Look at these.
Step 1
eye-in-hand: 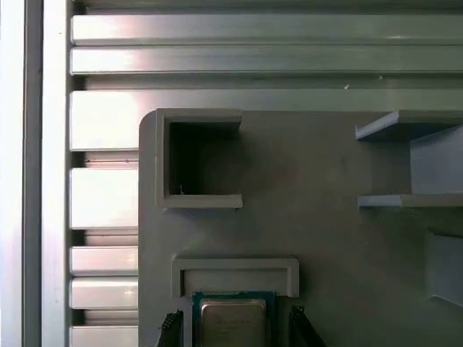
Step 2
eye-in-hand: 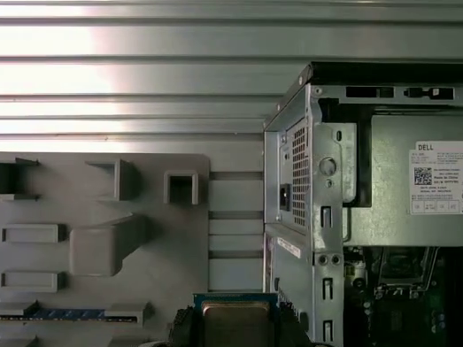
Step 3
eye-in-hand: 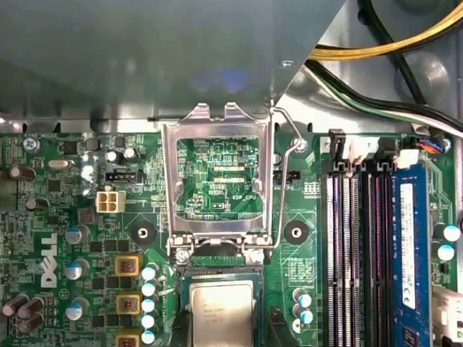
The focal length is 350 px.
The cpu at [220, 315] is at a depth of 15.8 centimeters.
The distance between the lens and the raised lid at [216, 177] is 17.3 centimeters.
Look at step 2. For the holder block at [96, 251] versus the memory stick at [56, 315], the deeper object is the memory stick.
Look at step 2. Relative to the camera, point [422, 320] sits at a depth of 34.4 centimeters.
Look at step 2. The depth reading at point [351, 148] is 19.2 centimeters.
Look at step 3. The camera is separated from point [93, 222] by 16.6 centimeters.
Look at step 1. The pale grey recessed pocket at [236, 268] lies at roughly 15.8 centimeters from the camera.
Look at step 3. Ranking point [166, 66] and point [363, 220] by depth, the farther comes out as point [363, 220].
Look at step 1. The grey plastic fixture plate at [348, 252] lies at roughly 17.2 centimeters from the camera.
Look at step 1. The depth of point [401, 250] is 17.4 centimeters.
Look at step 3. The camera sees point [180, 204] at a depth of 17.2 centimeters.
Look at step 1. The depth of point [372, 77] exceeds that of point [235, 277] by 2.9 centimeters.
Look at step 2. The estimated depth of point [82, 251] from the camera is 20.3 centimeters.
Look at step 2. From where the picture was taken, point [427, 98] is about 19.8 centimeters away.
